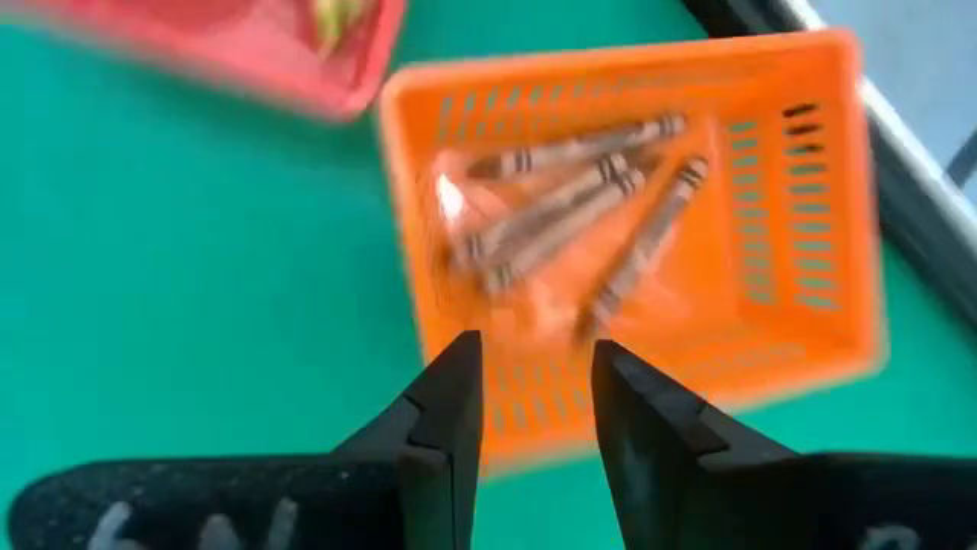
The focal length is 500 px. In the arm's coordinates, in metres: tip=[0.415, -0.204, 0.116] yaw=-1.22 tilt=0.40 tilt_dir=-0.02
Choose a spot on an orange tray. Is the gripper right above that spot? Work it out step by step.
Orange tray: pixel (794, 229)
Where the gripper would land: (483, 325)
Gap right in the picture ≈ 0.110 m
Gap up in the picture ≈ 0.038 m
Picture right, in the arm's axes = (cos(yaw), sin(yaw)) = (cos(-1.22), sin(-1.22)) = (0.344, -0.939)
Picture up, in the arm's axes = (-sin(yaw), cos(yaw)) = (0.939, 0.344)
Move = gap right × picture right + gap up × picture up = 0.110 × (0.344, -0.939) + 0.038 × (0.939, 0.344) = (0.074, -0.090) m
Goal = tip + move = (0.415, -0.204) + (0.074, -0.090) = (0.489, -0.294) m
Distance to move = √(0.074² + (-0.090)²) = 0.117 m
Lined up (within 0.02 m)? 0.117 ≥ 0.02, so no
